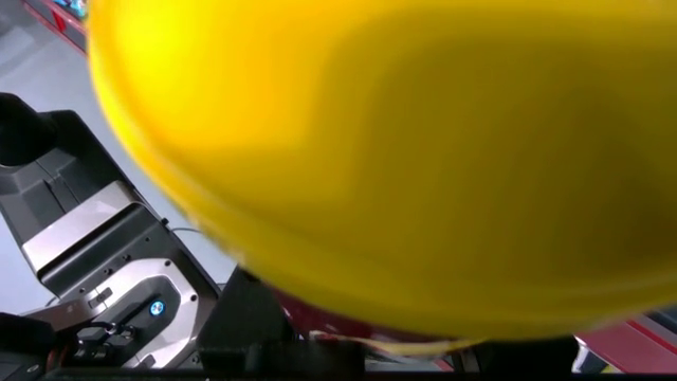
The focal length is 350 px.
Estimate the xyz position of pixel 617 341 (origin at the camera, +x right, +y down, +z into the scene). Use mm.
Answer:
(162, 85, 202)

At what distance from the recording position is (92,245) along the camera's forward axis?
0.53 m

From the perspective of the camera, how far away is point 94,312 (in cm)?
54.2

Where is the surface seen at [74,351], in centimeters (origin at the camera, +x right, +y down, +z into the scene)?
(-38.2, 23.0, 50.9)

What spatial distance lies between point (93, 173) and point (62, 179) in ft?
0.14

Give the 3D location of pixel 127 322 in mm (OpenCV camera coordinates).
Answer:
(-338, 208, 563)

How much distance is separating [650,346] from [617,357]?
0.059 ft

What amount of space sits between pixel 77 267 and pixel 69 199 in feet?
0.34

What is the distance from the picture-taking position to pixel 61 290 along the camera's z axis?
0.53 meters

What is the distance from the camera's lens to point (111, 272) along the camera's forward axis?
563 millimetres

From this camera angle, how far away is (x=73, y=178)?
1.786 feet

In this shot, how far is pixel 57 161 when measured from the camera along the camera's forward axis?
21.41 inches

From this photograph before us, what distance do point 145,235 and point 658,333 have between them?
636mm

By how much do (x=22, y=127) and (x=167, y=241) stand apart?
10.15 inches

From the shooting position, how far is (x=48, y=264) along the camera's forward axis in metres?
0.50

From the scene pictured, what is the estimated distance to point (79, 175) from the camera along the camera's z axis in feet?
1.80

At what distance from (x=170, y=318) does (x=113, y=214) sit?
195 mm

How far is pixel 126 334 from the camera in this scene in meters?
0.56
